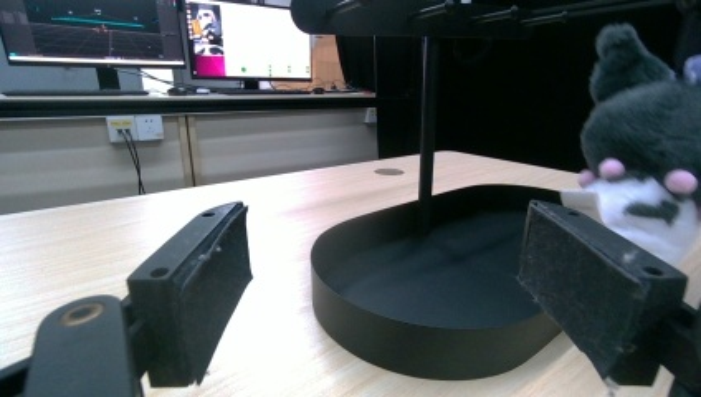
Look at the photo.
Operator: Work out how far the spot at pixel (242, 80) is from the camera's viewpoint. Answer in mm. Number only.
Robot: 1729
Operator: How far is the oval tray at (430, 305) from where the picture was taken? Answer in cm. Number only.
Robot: 22.8
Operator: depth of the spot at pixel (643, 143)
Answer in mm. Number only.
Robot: 176
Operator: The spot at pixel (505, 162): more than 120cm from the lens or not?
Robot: no
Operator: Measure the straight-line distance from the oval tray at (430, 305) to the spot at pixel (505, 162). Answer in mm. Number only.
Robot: 508
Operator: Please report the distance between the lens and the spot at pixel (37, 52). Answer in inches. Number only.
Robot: 52.8
